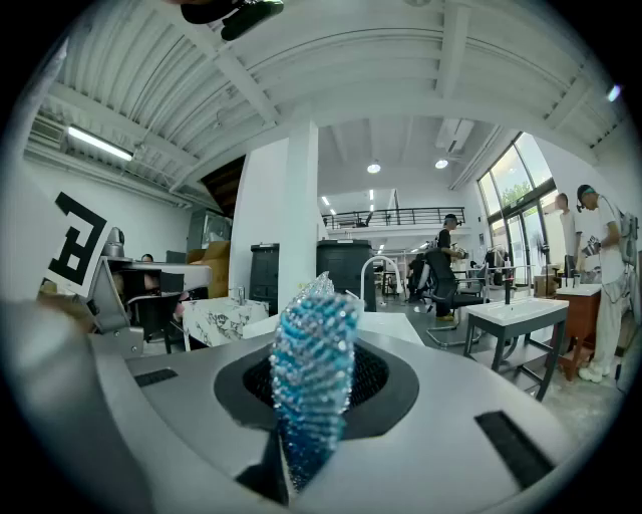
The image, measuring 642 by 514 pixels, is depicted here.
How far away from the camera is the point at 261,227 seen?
1.946m

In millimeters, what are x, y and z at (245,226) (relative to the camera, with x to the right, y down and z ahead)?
(-918, -347, 1705)

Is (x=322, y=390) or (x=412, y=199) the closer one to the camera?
(x=322, y=390)

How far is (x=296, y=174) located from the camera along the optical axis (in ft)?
3.819

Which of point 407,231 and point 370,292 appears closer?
point 370,292

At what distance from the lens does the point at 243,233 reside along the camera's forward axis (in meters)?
1.678

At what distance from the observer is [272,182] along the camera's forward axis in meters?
2.149

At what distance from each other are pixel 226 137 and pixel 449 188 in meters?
7.157

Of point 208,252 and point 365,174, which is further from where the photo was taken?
point 365,174

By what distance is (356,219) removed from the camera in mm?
6291

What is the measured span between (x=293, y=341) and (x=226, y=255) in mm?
1960

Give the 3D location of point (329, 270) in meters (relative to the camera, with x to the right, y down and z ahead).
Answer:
(0.072, 0.134, 1.299)

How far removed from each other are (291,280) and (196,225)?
2247 mm

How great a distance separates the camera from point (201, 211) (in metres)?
2.091

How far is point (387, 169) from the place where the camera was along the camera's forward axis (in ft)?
17.191

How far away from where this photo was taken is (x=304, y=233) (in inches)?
42.21

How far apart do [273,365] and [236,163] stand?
9.441 ft
